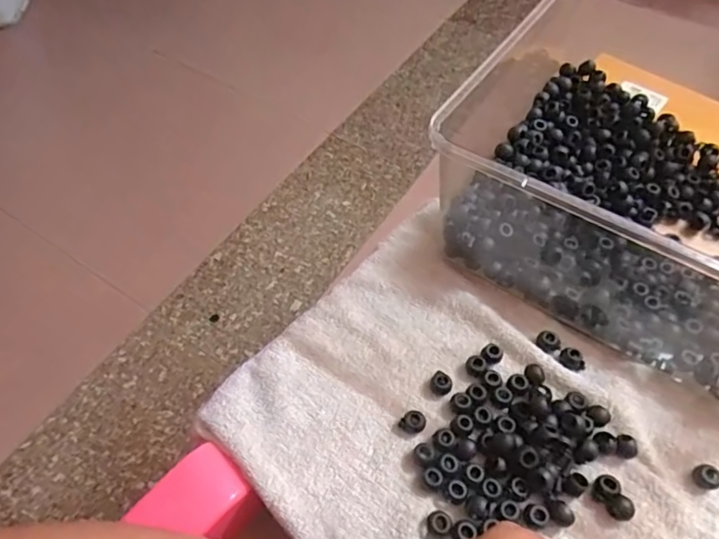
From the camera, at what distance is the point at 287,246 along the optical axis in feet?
3.644

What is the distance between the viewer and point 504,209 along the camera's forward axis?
443 mm

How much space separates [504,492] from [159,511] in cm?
22.9

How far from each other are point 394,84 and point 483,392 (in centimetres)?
119.7

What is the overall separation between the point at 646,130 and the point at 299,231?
0.737 metres

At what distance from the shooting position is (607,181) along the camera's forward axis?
49.3 cm

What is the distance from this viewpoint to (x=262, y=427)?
37.6 centimetres

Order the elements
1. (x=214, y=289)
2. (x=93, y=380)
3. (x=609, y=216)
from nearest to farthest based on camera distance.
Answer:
(x=609, y=216)
(x=93, y=380)
(x=214, y=289)

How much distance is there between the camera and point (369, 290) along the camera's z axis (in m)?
0.442

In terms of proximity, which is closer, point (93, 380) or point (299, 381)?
point (299, 381)

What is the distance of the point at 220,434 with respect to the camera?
0.369 metres

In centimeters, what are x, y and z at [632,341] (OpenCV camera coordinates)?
(19.9, 5.2, 40.1)

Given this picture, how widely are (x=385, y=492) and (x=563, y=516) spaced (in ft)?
0.368

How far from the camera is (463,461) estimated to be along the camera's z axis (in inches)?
14.18

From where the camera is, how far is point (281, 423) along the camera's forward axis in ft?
1.243

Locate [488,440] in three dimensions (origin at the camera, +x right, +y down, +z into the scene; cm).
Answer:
(8.7, 11.6, 36.5)

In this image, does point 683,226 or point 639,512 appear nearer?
point 639,512

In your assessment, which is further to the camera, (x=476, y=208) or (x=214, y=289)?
(x=214, y=289)

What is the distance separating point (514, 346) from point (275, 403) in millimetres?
186

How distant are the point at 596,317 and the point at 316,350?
0.212 metres

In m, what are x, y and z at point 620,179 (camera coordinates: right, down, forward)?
(0.234, -0.081, 0.496)

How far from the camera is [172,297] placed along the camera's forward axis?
3.351 feet

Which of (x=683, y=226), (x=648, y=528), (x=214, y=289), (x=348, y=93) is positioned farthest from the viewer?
(x=348, y=93)
